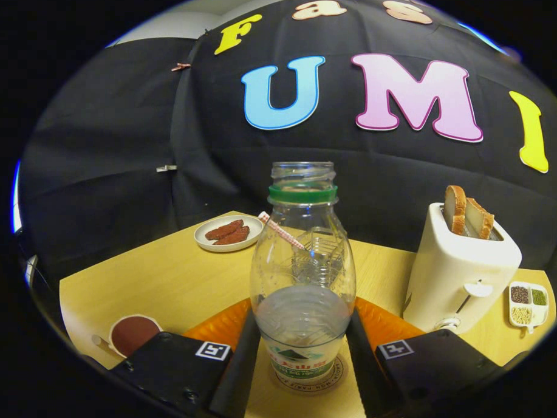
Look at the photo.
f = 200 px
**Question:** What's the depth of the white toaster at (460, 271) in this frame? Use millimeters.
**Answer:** 117mm

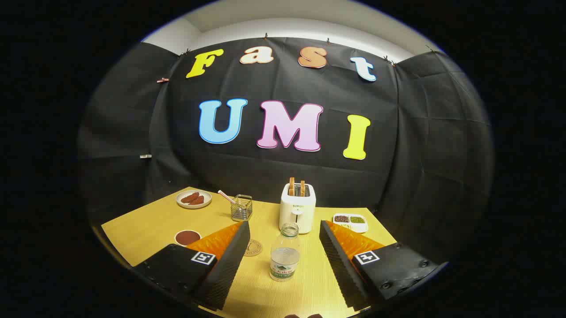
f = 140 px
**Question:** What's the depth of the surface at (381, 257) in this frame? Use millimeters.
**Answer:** 56mm

